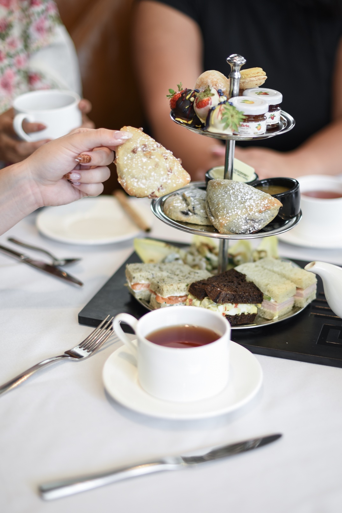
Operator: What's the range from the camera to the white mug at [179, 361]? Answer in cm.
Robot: roughly 69.1 centimeters
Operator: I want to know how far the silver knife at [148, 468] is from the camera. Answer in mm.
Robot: roughly 651 millimeters
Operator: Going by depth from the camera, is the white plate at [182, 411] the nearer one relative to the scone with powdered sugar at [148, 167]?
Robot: yes
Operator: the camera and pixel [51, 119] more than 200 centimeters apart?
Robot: no
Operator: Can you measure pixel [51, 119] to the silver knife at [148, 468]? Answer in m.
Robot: roughly 0.618 meters
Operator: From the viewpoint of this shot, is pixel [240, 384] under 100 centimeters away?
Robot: yes
